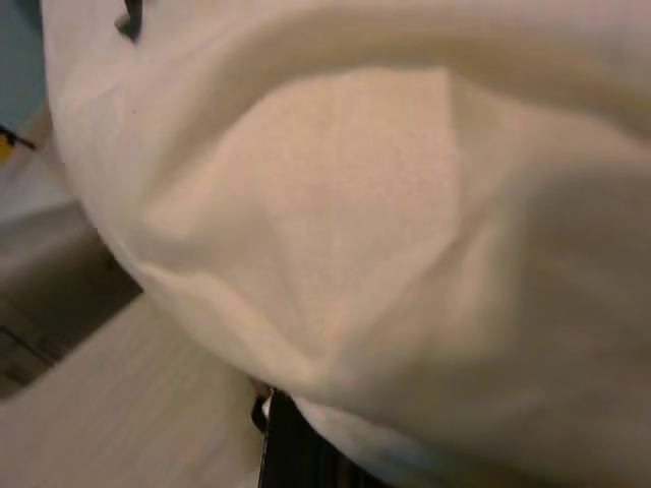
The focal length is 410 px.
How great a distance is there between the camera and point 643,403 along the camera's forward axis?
0.165ft

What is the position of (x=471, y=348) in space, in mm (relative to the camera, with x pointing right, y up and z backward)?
(23, -16, -63)

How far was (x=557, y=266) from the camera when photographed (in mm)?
66

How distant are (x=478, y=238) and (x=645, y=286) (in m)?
0.022

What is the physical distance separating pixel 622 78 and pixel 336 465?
0.070m

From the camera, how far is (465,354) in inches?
2.69

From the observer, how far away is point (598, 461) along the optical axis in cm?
6.6

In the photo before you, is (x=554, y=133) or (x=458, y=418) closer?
(x=554, y=133)

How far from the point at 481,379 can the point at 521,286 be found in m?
0.022

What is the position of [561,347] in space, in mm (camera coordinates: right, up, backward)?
(32, -14, -56)

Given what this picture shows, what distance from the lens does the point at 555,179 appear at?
0.044 meters

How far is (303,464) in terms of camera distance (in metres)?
0.069

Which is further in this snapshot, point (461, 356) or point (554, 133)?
point (461, 356)

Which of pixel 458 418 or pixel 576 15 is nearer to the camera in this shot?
pixel 576 15

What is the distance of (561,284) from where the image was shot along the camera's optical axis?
55mm

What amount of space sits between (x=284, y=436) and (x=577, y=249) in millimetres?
57

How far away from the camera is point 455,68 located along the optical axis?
0.060 metres

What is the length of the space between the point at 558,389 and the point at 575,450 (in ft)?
0.037

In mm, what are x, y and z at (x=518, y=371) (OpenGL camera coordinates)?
(31, -21, -66)

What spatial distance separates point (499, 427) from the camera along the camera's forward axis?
0.230 ft
